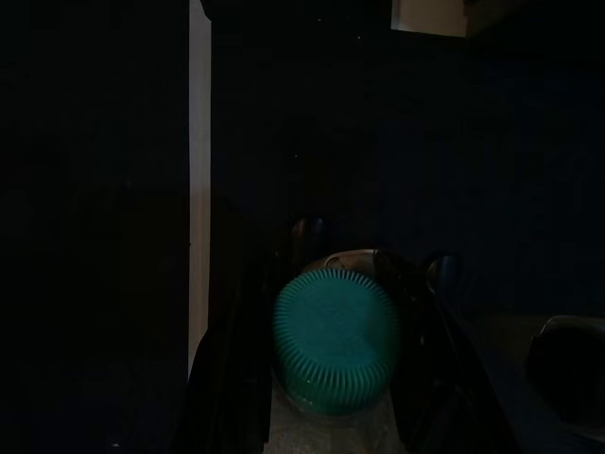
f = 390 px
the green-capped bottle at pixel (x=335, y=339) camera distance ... 8 cm
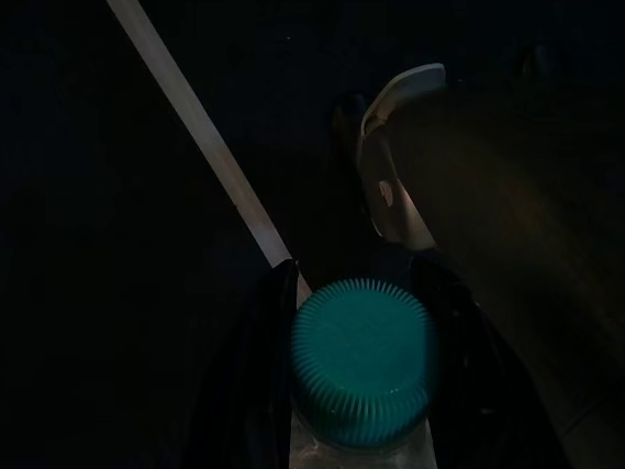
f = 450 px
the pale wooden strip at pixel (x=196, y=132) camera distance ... 54 cm
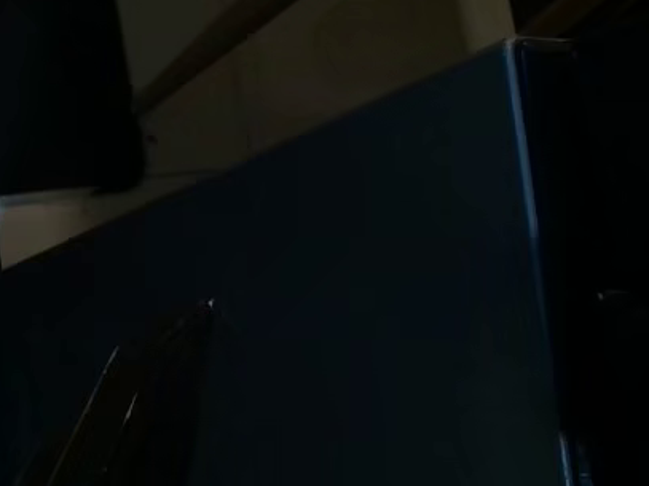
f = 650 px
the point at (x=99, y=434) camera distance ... 8 cm
